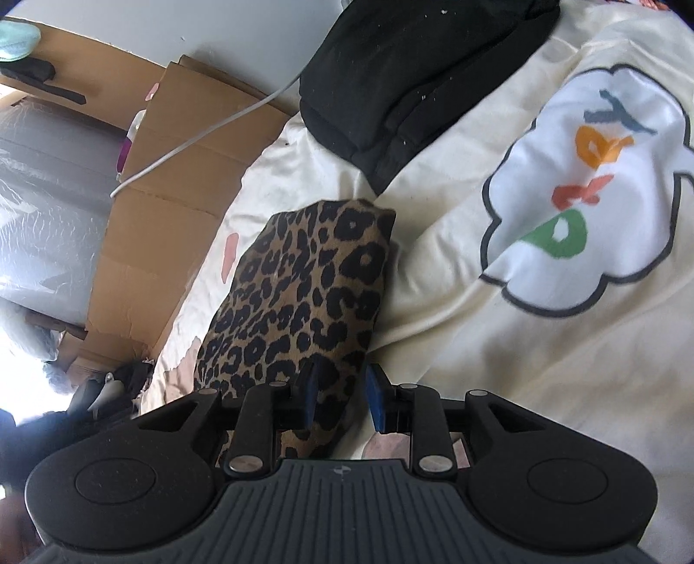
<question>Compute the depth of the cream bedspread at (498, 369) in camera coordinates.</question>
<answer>12.8cm</answer>
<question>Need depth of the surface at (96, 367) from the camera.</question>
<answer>74.2cm</answer>
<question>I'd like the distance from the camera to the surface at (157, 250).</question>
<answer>54.7cm</answer>
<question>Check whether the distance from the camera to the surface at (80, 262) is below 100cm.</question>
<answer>Yep</answer>
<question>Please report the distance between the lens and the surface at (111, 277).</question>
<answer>56.7cm</answer>
